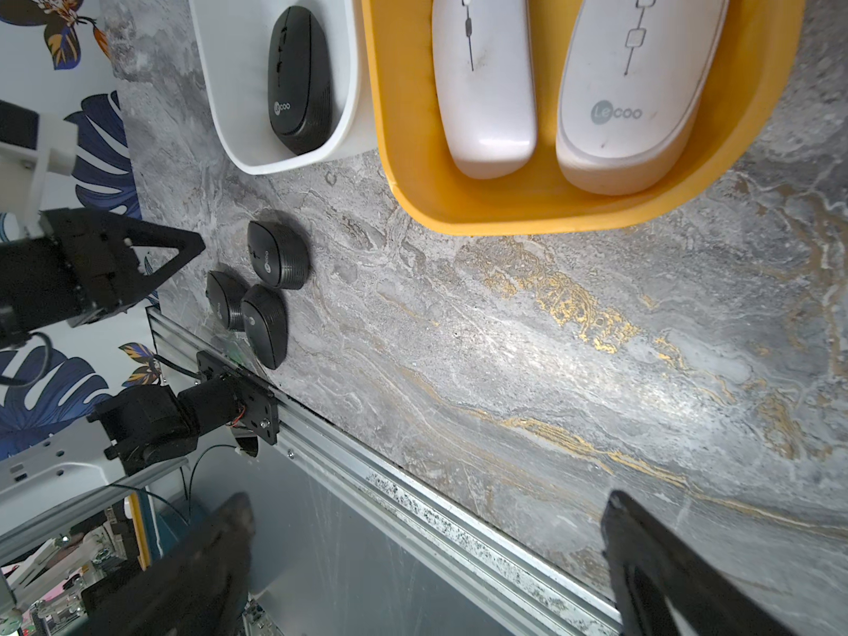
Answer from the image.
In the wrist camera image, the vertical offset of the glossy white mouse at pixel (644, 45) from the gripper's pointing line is 4 inches up.
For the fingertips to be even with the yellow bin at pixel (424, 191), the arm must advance 5 inches.
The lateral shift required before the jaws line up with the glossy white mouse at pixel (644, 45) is 3 inches right.
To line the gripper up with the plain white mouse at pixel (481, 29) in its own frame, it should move 1 inch right and 5 inches up.
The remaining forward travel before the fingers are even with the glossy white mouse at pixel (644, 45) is 4 inches.
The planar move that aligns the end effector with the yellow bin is 0 inches left and 2 inches up.
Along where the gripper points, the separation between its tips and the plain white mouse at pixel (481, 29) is 6 inches.
